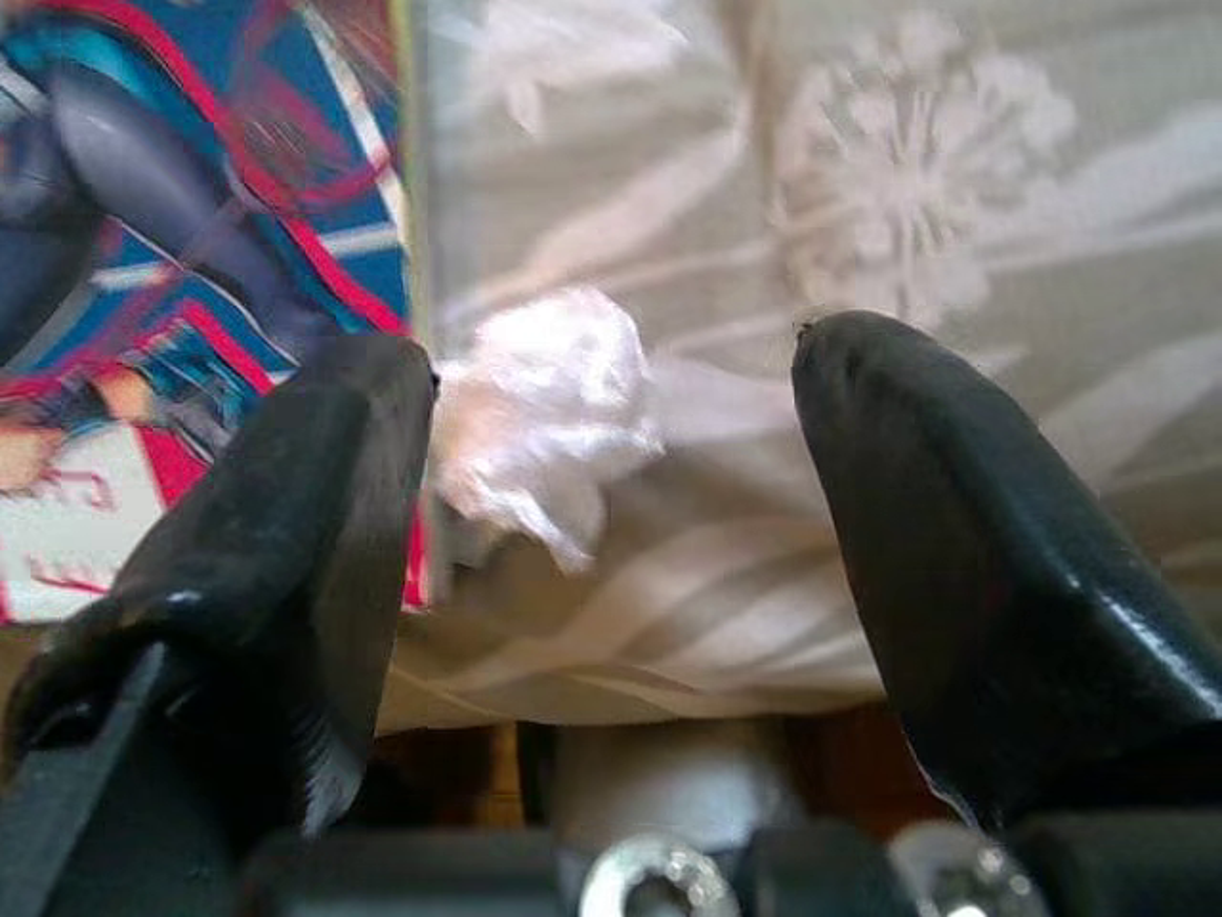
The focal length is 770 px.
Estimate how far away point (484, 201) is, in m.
0.15
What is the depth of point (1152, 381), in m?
0.14
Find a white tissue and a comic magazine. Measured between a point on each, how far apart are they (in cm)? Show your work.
White tissue: pixel (545, 411), depth ≈ 14.3 cm
Comic magazine: pixel (201, 195), depth ≈ 14.8 cm
Gap in the image plane ≈ 7.9 cm
Depth gap = 14.8 - 14.3 = 0.5 cm
Distance = √(gap in the image plane² + depth gap²) = √(7.9² + 0.5²) = 7.9 cm
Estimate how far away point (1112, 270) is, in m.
0.14
